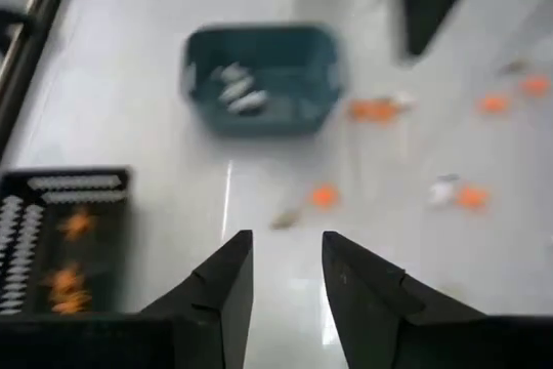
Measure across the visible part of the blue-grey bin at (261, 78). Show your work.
Real size ≈ 11.4 cm
Opposite edges: (262, 25), (262, 136)
Size in the image = 136 − 25 = 111 px
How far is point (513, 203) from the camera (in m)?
0.326
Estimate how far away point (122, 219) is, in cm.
31.3
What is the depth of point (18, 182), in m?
0.282
